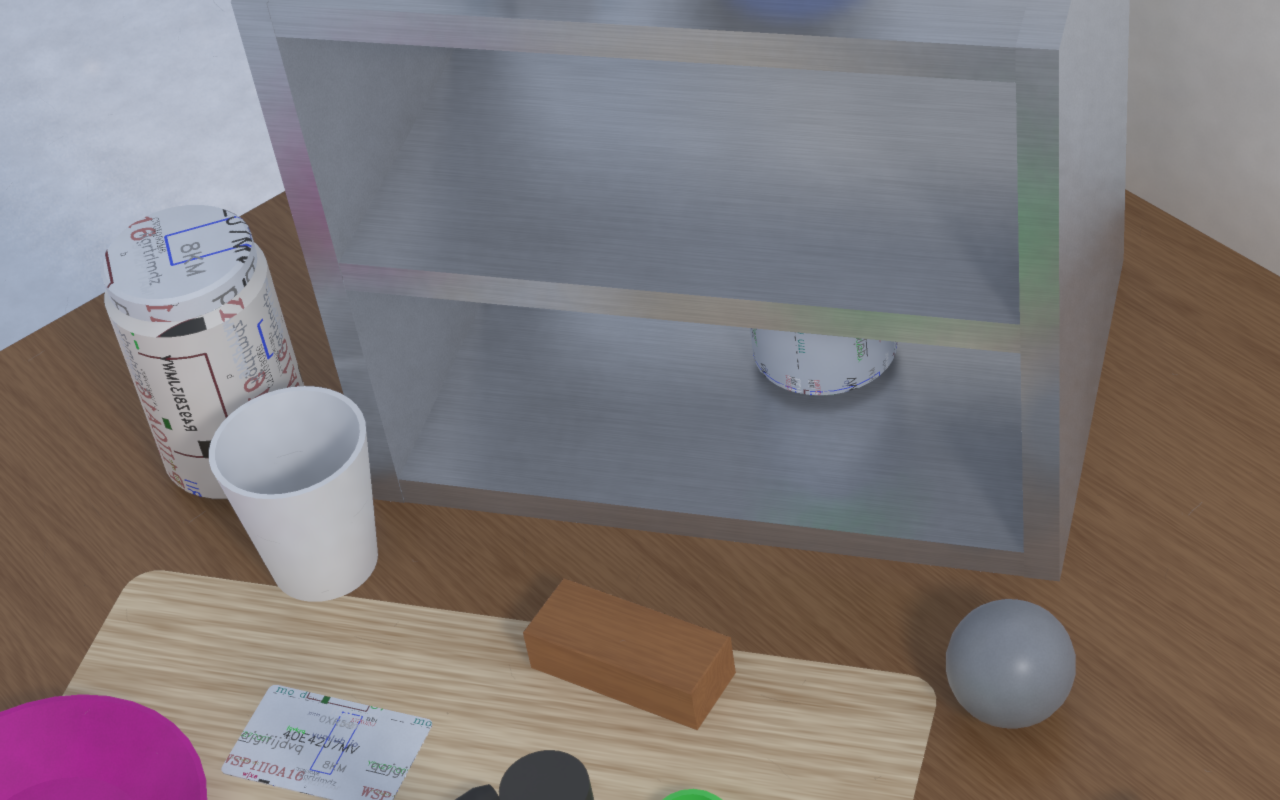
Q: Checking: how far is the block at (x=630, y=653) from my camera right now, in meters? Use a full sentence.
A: The block at (x=630, y=653) has a depth from the camera of 1.075 meters.
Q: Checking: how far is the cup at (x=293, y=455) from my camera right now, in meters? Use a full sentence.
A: The cup at (x=293, y=455) has a depth from the camera of 1.167 meters.
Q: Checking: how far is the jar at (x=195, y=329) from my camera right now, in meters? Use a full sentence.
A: The jar at (x=195, y=329) has a depth from the camera of 1.135 meters.
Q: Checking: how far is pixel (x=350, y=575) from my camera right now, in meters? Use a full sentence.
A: Pixel (x=350, y=575) has a depth from the camera of 1.153 meters.
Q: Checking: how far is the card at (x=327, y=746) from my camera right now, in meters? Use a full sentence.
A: The card at (x=327, y=746) has a depth from the camera of 1.091 meters.
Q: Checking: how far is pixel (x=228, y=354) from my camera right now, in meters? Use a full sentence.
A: Pixel (x=228, y=354) has a depth from the camera of 1.151 meters.
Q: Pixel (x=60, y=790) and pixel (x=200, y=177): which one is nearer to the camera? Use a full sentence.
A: Looking at pixel (x=60, y=790) and pixel (x=200, y=177), the camera sits closer to pixel (x=60, y=790).
